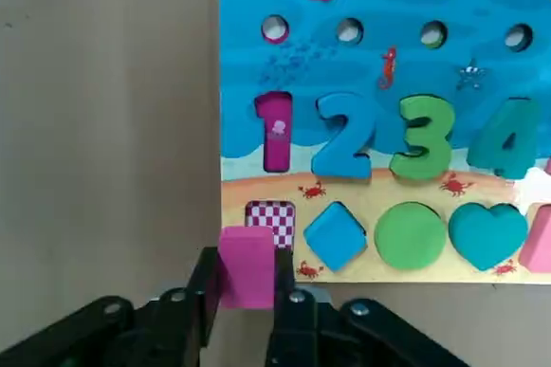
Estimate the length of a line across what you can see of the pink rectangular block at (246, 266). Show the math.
Real size ≈ 3.3 cm
Edge pixels: (246, 227), (246, 307)
Apparent size = 307 - 227 = 80 px
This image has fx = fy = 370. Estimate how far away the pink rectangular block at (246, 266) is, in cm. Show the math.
Depth = focal length * real size / apparent size = 370 * 3.3 / 80 = 15.3 cm
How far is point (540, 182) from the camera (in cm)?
18.9
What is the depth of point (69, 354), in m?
0.09
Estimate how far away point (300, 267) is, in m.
0.20
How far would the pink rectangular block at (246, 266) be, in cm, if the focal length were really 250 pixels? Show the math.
Depth = focal length * real size / apparent size = 250 * 3.3 / 80 = 10.3 cm
